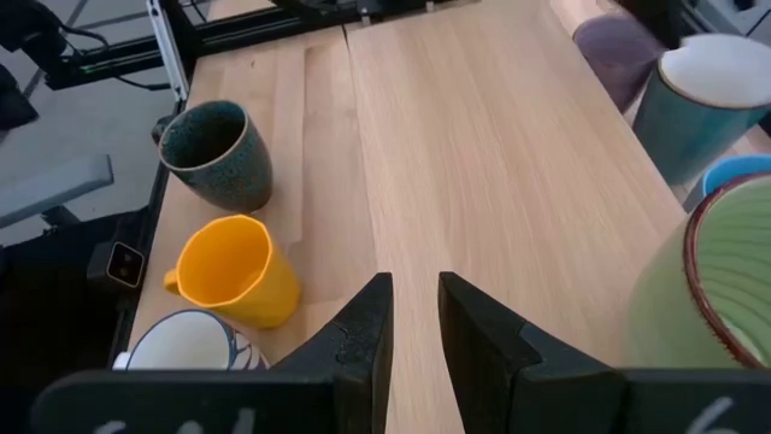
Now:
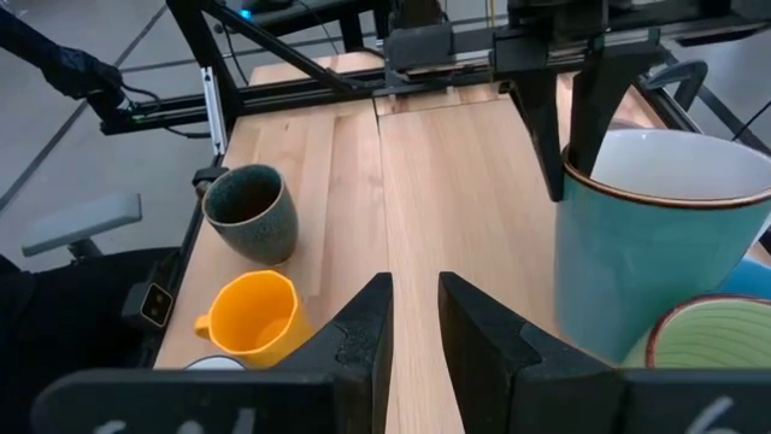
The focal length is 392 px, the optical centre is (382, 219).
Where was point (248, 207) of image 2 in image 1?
[211, 149]
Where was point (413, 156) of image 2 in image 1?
[389, 72]
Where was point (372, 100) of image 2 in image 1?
[344, 26]
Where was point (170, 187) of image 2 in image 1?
[146, 150]
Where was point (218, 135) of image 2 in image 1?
[177, 78]
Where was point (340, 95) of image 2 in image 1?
[308, 24]
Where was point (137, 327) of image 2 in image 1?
[109, 290]
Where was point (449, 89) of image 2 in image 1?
[429, 6]
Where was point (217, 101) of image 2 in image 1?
[171, 40]
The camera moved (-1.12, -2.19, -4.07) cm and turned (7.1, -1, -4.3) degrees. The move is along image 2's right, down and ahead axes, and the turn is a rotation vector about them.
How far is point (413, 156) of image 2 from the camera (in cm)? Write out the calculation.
Match in image 1: (389, 72)
Lens distortion: small
Without the rotation = (389, 72) rotated by (-7.1, 1, 4.3) degrees = (404, 126)
Parallax in y = 126 - 156 = -30 px
Pixels from centre = 126 - 219 = -93 px
Depth = (focal length * move down - pixels from centre * move ahead) / parallax = (392 * (-2.19) - (-93) * (-4.07)) / (-30) = (-858.48 - 378.51) / (-30) = -1236.99 / (-30) = 41.2 cm
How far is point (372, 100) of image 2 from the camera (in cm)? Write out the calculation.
Match in image 1: (344, 26)
Lens distortion: small
Without the rotation = (344, 26) rotated by (-7.1, 1, 4.3) degrees = (365, 81)
Parallax in y = 81 - 100 = -19 px
Pixels from centre = 81 - 219 = -138 px
Depth = (focal length * move down - pixels from centre * move ahead) / parallax = (392 * (-2.19) - (-138) * (-4.07)) / (-19) = (-858.48 - 561.66) / (-19) = -1420.14 / (-19) = 74.7 cm
